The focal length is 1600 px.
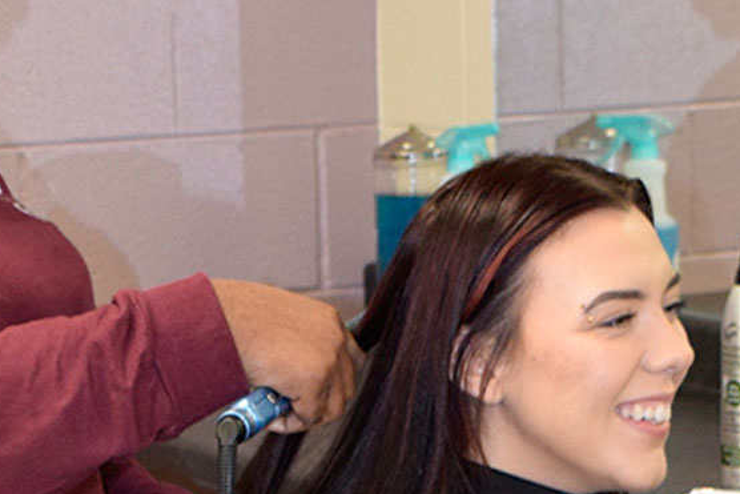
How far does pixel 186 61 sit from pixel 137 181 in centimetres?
22

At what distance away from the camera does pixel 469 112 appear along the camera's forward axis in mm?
2732

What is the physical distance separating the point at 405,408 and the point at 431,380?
35 millimetres

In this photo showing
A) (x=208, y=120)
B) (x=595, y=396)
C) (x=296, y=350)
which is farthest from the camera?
(x=208, y=120)

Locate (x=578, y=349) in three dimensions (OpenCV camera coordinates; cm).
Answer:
(17, 9, 136)

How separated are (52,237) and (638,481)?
546mm

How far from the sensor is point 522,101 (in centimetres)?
270

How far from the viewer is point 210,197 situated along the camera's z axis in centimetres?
270

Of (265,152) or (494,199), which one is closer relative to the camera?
(494,199)

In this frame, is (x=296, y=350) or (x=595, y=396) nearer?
(x=296, y=350)

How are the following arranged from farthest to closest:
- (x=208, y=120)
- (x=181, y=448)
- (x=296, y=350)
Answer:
(x=208, y=120)
(x=181, y=448)
(x=296, y=350)

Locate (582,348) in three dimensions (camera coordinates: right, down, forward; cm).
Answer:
(18, 8, 136)

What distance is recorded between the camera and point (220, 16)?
2675 mm

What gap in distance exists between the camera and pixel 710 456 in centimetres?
211

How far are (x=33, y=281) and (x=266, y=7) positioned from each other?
148cm

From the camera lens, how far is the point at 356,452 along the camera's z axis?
138 centimetres

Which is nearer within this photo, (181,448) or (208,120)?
(181,448)

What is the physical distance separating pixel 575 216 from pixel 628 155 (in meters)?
1.18

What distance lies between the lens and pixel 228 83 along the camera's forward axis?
269 centimetres

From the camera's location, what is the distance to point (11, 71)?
8.31 ft

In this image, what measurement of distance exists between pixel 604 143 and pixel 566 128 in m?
0.13

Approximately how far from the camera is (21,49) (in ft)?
8.31

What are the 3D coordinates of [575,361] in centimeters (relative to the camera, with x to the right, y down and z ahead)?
(17, 10, 136)
